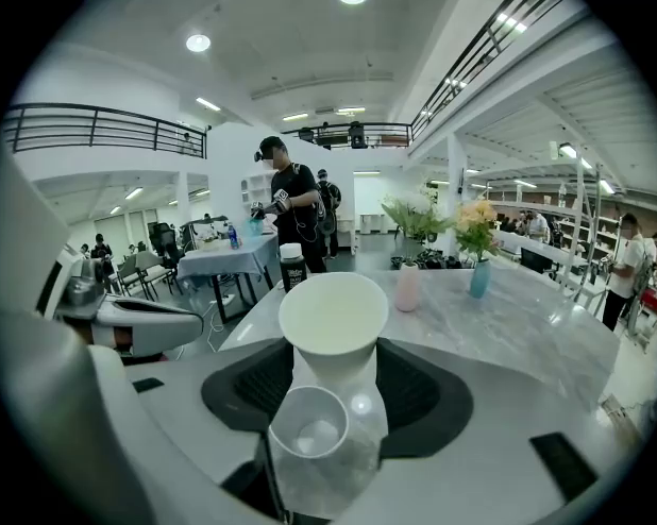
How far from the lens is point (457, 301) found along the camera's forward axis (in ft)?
1.295

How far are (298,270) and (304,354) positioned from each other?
1.381 feet

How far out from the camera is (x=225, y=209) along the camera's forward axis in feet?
11.501

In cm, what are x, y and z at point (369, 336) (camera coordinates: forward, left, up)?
(7.7, -2.1, -3.8)

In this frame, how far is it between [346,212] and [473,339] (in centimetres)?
339.9

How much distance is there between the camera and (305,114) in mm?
4222

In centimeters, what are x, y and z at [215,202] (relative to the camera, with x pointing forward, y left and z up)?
(348.2, 288.3, 151.7)

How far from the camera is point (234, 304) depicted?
1.767 m

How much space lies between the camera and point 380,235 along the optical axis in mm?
5166

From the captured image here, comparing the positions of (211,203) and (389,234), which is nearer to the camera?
(211,203)

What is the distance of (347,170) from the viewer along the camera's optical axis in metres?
3.203

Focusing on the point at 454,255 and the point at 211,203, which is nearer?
the point at 454,255

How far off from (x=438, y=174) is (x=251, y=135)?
5574 mm

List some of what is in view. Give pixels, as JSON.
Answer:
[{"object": "small clear plastic cup", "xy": [305, 423]}]

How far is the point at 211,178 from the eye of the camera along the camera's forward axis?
3.345m

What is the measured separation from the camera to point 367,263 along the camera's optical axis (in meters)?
2.917

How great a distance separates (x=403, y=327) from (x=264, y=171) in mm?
3976

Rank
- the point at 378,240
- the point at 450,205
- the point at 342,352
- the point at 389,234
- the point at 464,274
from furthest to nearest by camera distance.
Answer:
the point at 389,234 → the point at 378,240 → the point at 450,205 → the point at 464,274 → the point at 342,352
